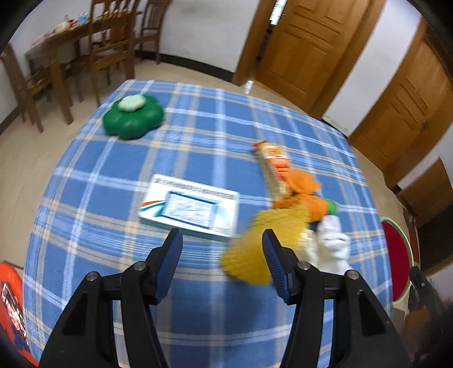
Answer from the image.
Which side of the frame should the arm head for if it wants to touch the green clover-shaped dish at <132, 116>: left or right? left
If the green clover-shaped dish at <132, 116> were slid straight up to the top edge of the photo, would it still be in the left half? yes
